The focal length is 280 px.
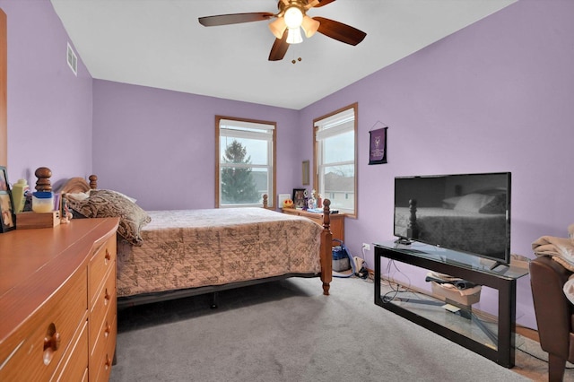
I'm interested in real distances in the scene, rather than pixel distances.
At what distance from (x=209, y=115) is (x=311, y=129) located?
171 centimetres

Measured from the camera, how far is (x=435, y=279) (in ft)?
8.10

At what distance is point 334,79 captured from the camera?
12.3 feet

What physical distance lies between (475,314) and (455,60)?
90.8 inches

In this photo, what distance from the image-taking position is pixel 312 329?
221 centimetres

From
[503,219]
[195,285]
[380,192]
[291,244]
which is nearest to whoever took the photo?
[503,219]

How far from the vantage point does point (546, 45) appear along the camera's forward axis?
6.79 feet

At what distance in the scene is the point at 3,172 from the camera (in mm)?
1328

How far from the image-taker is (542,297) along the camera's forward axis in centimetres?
159

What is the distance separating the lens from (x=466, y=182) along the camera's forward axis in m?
2.16

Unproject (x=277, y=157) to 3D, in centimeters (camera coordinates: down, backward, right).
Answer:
(-61, -503, -17)

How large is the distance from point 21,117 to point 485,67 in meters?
3.52

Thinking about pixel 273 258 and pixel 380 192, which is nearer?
pixel 273 258

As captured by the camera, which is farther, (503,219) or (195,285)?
(195,285)

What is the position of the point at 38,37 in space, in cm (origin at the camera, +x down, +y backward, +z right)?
(-109, -198, -177)

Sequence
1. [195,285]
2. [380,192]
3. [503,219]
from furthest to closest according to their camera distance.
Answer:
1. [380,192]
2. [195,285]
3. [503,219]

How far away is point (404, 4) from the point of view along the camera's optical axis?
221cm

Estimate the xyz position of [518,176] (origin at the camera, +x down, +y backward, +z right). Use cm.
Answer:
(-12, -223, 186)

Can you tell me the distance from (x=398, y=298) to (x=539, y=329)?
1.26 meters

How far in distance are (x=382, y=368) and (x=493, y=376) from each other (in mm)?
661

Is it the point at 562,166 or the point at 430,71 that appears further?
the point at 430,71

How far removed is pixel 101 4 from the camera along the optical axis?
2.23 meters

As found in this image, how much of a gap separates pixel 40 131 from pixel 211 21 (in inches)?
58.4
